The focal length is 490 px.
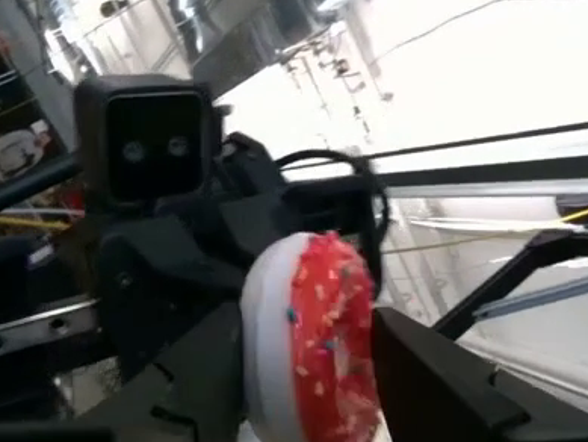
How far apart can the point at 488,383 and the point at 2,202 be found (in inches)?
44.13

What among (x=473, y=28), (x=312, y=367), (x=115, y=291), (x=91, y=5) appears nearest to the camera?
(x=312, y=367)

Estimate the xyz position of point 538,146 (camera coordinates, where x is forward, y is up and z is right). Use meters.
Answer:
(1.561, 0.231, 0.758)

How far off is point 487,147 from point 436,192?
33.4 centimetres

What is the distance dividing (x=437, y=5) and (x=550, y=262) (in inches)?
62.07

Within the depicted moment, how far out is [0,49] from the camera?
3.92 m

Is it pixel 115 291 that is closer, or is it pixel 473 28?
pixel 115 291

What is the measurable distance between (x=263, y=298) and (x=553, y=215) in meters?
2.58

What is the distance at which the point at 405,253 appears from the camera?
3506mm

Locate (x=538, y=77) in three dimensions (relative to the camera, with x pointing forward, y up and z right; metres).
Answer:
(1.943, 0.548, 0.940)

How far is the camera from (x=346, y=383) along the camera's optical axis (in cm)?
9.9

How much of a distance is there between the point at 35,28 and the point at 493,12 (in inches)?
144.45

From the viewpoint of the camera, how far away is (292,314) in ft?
0.32

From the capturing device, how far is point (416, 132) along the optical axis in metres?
2.58

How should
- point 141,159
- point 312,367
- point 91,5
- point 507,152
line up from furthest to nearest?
point 91,5
point 507,152
point 141,159
point 312,367

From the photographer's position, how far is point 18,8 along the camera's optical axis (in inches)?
155.31

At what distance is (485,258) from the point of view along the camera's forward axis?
290.5 centimetres

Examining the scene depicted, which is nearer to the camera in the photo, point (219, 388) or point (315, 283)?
point (219, 388)

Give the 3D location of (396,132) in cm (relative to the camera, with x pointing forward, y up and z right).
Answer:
(265.4, 46.7, 54.3)

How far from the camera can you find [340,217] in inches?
9.22

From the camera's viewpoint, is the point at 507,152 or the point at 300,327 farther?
the point at 507,152

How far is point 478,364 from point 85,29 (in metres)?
4.74

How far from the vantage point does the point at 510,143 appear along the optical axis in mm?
1668
